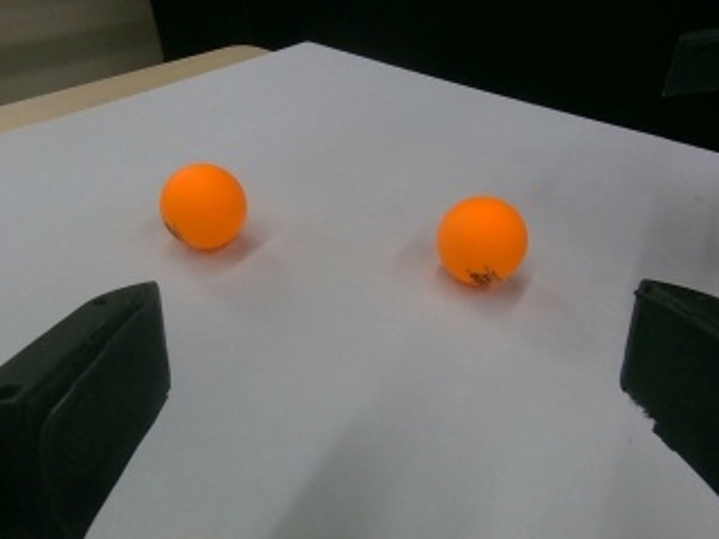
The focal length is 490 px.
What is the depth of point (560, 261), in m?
0.247
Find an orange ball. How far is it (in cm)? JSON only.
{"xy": [484, 232], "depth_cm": 20.4}
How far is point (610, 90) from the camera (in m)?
0.696
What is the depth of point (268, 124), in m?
0.356
